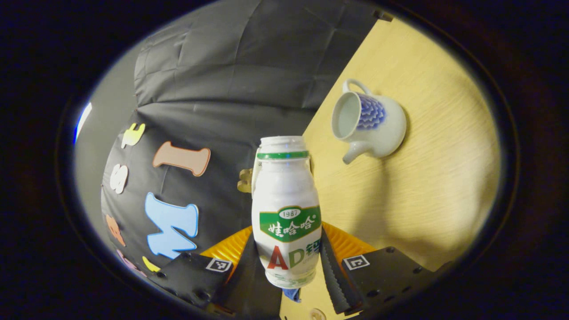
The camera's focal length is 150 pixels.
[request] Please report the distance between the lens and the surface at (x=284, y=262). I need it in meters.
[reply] 0.087 m
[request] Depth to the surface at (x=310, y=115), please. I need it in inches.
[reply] 28.9 in
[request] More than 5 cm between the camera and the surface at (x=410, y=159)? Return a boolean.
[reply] True
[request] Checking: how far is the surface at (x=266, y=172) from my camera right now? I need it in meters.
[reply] 0.098 m
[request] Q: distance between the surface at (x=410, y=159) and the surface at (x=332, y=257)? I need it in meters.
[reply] 0.159 m
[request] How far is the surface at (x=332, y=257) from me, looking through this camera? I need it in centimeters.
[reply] 7.3 cm
